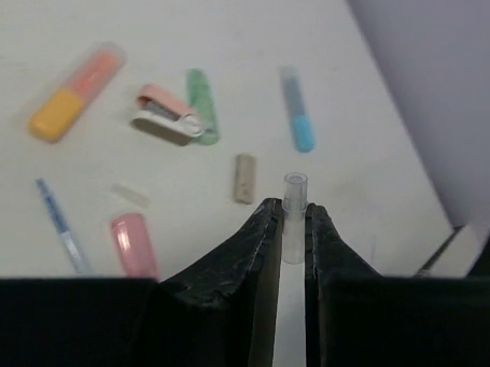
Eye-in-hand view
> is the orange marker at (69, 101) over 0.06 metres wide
Nope
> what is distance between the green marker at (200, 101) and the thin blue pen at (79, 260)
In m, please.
0.195 metres
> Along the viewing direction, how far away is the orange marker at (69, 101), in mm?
342 millimetres
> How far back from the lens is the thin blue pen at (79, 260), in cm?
32.4 centimetres
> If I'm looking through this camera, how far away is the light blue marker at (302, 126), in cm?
53.6 centimetres
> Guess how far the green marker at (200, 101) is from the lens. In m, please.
0.443 metres
